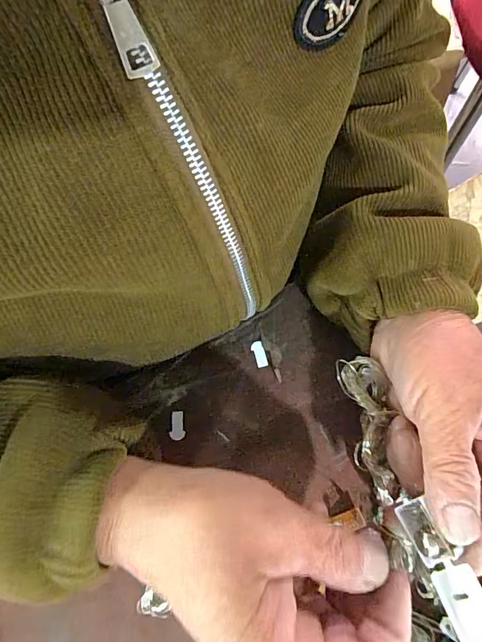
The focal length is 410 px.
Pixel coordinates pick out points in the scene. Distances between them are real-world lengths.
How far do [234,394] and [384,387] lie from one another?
0.096m

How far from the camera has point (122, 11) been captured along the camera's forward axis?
0.397 ft

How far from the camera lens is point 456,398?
186 millimetres

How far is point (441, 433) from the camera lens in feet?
0.602

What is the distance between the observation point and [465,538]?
0.170 meters

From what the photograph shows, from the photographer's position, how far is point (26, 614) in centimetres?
24.6

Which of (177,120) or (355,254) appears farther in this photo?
(355,254)

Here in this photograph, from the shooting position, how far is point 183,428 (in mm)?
270

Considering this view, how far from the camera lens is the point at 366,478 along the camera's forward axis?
0.259 m

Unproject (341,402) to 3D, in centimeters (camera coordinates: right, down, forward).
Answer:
(6.6, 5.3, 27.3)

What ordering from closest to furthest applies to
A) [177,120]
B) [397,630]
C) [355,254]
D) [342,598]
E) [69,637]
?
1. [177,120]
2. [397,630]
3. [342,598]
4. [355,254]
5. [69,637]

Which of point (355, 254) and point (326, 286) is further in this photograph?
point (326, 286)

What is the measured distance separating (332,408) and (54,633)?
0.660 feet

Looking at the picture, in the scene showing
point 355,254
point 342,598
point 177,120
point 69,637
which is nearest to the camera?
point 177,120

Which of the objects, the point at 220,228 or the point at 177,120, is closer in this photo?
the point at 177,120

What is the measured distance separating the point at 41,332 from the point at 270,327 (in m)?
0.141

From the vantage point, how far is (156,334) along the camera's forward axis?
0.223m

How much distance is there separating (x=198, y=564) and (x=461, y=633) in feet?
0.365

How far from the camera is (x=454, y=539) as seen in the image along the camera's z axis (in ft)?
0.563

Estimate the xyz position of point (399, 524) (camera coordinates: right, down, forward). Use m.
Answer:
(0.073, 0.093, 0.194)

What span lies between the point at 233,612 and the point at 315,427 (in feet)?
0.435

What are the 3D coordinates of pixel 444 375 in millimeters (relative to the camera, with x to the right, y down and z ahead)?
(93, 25, 188)

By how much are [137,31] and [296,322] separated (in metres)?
0.197
